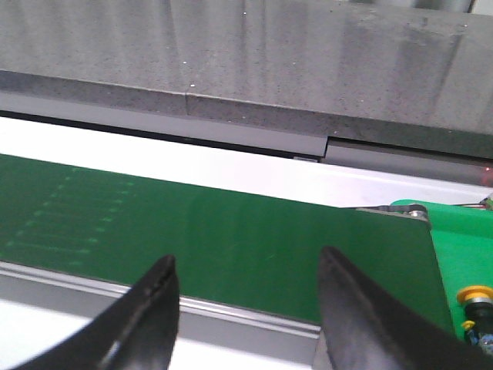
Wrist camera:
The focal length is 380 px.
Give the distance from the end effector fingertips to the long green conveyor belt located at (245, 250). Measure in cm. Roughly is fine. Leave out the unit.
Answer: 26
